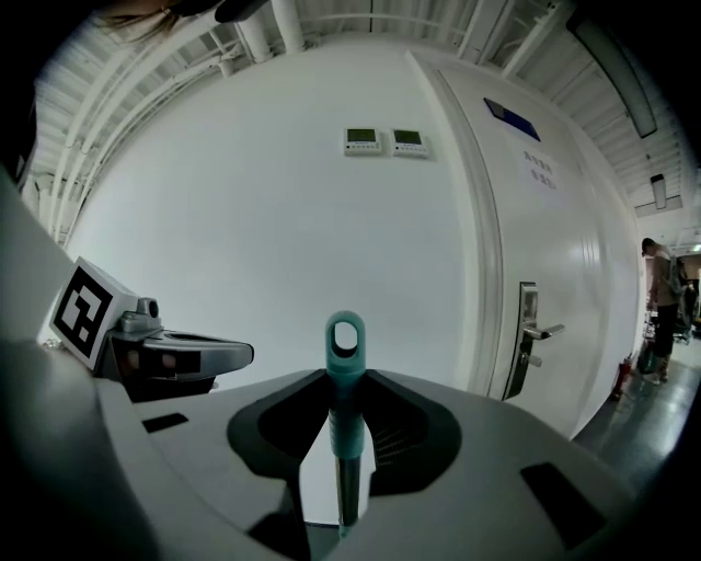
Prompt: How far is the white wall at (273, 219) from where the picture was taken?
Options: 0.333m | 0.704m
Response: 0.333m

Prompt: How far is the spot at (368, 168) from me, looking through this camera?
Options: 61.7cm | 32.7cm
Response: 32.7cm

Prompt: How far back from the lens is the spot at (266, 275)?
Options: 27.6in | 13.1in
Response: 13.1in

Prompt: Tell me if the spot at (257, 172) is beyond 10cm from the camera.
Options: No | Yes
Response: Yes

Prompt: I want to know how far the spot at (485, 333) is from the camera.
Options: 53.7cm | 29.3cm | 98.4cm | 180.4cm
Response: 29.3cm

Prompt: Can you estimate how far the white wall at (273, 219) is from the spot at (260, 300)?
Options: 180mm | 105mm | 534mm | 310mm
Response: 180mm

